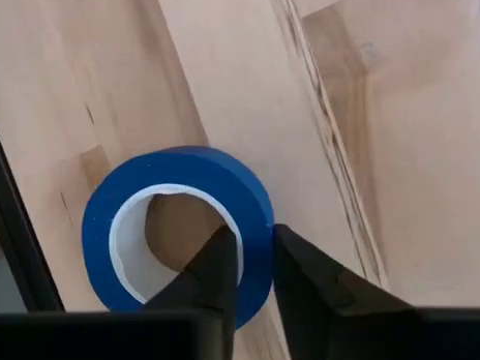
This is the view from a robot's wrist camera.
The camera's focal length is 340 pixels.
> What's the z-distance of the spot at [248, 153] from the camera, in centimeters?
12.0 cm, roughly.
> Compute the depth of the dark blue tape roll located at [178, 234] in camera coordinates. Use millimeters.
125 mm.
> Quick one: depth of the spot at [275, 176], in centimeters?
11.9 cm or so.
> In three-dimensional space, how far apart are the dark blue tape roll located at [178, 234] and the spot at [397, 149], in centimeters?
Around 8.1 cm.
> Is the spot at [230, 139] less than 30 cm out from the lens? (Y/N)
Y
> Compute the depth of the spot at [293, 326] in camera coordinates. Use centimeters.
The camera is 8.1 cm from the spot at [293, 326].
